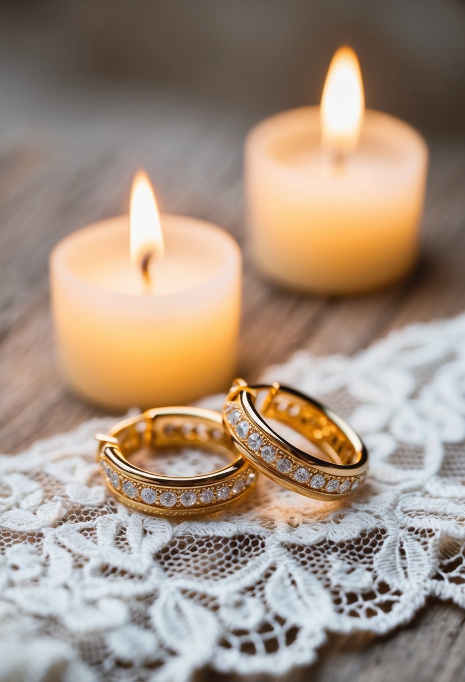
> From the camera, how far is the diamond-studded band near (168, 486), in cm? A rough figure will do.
19
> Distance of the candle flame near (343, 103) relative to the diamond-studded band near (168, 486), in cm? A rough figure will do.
10
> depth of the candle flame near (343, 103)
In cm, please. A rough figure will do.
26
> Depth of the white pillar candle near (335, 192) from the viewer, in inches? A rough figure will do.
10
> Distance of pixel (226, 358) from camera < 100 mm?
no
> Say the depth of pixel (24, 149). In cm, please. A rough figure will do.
31
